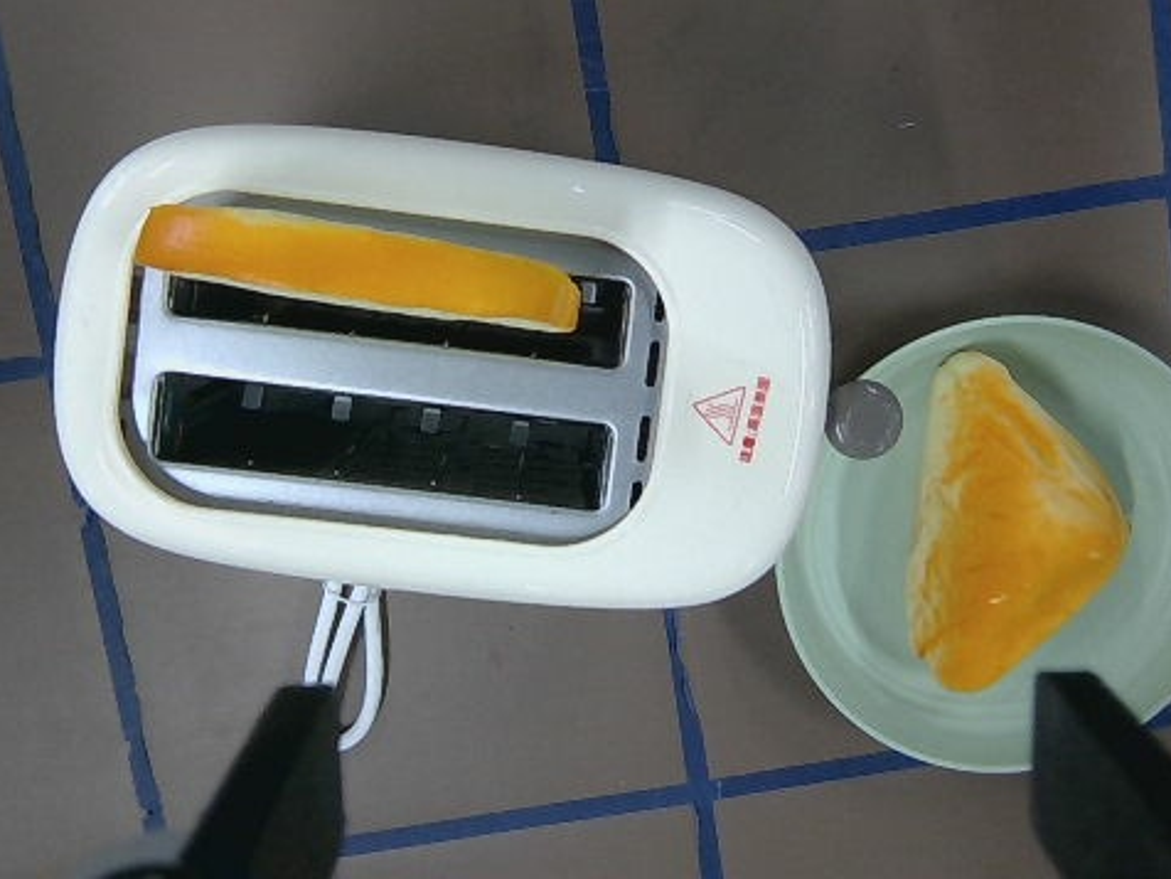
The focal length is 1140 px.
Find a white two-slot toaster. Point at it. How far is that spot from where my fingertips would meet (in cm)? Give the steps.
Where the fingertips would meet: at (679, 708), depth ≈ 16.0 cm
White two-slot toaster: at (623, 461), depth ≈ 32.9 cm
Forward = object depth − fingertip depth = 32.9 − 16.0 = 16.9 cm
Right of the fingertips ≈ -0.5 cm
Down from the fingertips ≈ -0.8 cm
Straight-line distance = √(forward² + right² + down²) = √(16.9² + (-0.5)² + (-0.8)²) = 16.9 cm
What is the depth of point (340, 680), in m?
0.496
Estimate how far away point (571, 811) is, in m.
0.515
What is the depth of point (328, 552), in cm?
32.3
